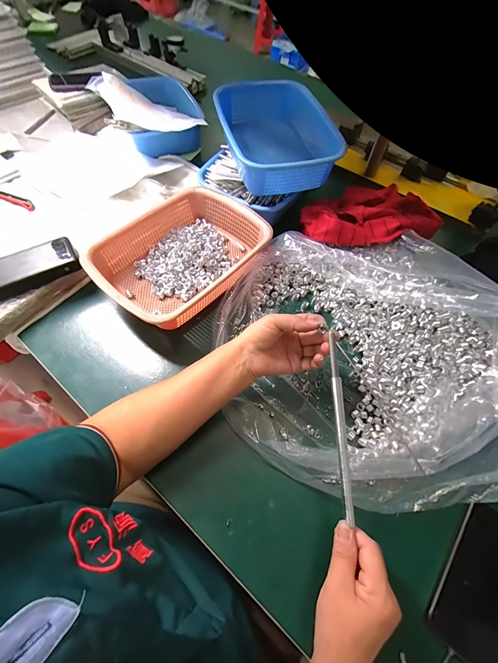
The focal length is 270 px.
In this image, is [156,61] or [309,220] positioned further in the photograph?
[156,61]

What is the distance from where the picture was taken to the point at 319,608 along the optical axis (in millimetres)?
272

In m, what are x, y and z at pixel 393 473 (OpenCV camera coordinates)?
(0.193, 0.190, 0.366)

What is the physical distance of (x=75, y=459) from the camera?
0.241 metres

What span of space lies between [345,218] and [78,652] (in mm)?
614

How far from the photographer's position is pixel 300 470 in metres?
0.361

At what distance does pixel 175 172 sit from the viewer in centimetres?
66.3

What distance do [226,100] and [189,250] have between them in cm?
33.7

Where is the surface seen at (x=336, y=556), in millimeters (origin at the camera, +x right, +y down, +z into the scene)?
(93, 238, 290)

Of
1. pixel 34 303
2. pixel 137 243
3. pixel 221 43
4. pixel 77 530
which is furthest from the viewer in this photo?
pixel 221 43

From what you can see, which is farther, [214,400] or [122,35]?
[122,35]

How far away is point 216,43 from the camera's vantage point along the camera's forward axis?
3.896 ft

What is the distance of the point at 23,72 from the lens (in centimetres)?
77.9

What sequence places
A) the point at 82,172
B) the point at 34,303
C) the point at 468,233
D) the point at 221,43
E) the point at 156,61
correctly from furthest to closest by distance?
1. the point at 221,43
2. the point at 156,61
3. the point at 82,172
4. the point at 468,233
5. the point at 34,303

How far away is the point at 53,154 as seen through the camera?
0.699 meters

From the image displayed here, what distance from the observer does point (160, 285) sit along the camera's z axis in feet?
1.648

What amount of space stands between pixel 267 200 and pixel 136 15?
4.489ft

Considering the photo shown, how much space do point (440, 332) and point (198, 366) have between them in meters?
0.393

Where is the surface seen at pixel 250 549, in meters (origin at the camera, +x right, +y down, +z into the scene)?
(0.002, 0.264, 0.330)

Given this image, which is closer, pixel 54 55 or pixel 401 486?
pixel 401 486

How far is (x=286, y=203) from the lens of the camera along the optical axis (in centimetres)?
54.7

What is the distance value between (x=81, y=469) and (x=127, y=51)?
1300 millimetres

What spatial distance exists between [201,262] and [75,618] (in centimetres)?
47.3
